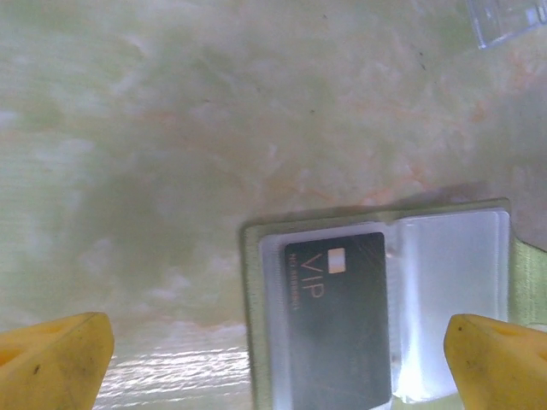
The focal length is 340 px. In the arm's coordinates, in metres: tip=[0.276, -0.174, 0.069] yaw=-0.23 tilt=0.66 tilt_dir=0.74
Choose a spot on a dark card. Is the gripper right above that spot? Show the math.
Dark card: pixel (338, 337)
Spot straight below the gripper: (225, 274)
Gap right in the picture ≈ 0.051 m
Gap up in the picture ≈ -0.030 m
Picture right, in the arm's axes = (cos(yaw), sin(yaw)) = (cos(-0.23), sin(-0.23)) = (0.974, -0.228)
Picture up, in the arm's axes = (-sin(yaw), cos(yaw)) = (0.228, 0.974)
Move = gap right × picture right + gap up × picture up = 0.051 × (0.974, -0.228) + (-0.030) × (0.228, 0.974) = (0.043, -0.041) m
New position = tip + move = (0.276, -0.174) + (0.043, -0.041) = (0.319, -0.215) m
Length of the move = √(0.043² + (-0.041)²) = 0.059 m
Lined up (within 0.02 m)? 0.059 ≥ 0.02, so no
